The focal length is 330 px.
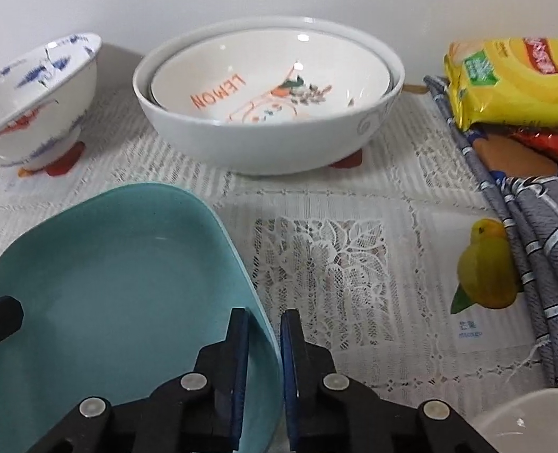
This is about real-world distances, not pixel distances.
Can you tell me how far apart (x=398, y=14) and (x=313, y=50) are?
108mm

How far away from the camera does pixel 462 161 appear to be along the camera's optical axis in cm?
24.2

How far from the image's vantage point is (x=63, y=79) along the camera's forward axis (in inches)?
7.32

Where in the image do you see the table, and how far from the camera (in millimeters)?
(364, 246), 190 millimeters

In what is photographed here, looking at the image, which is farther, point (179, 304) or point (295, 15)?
point (295, 15)

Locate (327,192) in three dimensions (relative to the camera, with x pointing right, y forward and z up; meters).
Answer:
(0.031, 0.212, 0.023)

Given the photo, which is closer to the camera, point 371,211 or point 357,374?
point 357,374

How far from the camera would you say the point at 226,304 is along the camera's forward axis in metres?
0.133

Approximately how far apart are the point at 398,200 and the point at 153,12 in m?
0.296

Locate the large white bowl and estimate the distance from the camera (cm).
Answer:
(269, 130), 16.1 cm

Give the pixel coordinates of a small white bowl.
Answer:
(545,447)

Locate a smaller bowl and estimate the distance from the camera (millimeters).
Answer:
[269,87], 282 millimeters

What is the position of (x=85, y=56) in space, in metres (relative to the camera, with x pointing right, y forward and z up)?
(-0.196, 0.260, 0.178)

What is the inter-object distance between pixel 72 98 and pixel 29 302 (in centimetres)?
16.6

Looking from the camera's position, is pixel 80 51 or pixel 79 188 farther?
pixel 80 51

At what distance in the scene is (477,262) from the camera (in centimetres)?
18.1

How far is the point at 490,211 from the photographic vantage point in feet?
0.679

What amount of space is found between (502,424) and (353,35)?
12.18 inches

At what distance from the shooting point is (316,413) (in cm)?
6.8

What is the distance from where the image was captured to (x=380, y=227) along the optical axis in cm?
19.8

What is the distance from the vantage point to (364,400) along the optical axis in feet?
0.220
